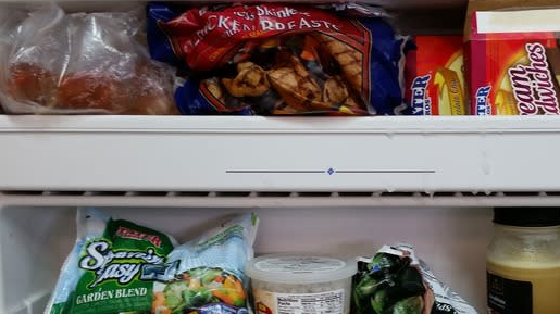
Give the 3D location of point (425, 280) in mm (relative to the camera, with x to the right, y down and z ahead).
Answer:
(215, 183, 775)

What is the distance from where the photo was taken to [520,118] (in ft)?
2.28

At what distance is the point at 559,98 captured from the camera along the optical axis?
709 mm

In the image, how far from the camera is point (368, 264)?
792 millimetres

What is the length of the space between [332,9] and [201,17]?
0.18m

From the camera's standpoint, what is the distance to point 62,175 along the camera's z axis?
2.54 ft

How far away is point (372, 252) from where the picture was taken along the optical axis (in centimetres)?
89

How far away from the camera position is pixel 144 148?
76 cm

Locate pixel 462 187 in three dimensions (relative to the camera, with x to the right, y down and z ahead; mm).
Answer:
(245, 41, 704)

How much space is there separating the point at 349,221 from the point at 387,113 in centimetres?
22

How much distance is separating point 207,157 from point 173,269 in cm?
19

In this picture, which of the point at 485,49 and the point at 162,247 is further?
the point at 162,247

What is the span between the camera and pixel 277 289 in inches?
29.9

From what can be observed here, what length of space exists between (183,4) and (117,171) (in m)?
0.25

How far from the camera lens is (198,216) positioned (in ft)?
3.08

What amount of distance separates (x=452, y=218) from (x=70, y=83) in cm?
61

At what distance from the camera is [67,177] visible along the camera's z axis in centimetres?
77

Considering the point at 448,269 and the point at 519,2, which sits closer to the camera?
the point at 519,2

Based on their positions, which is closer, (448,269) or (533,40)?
(533,40)

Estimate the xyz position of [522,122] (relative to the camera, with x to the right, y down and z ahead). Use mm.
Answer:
(322, -47, 693)

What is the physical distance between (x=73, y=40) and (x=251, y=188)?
319 millimetres
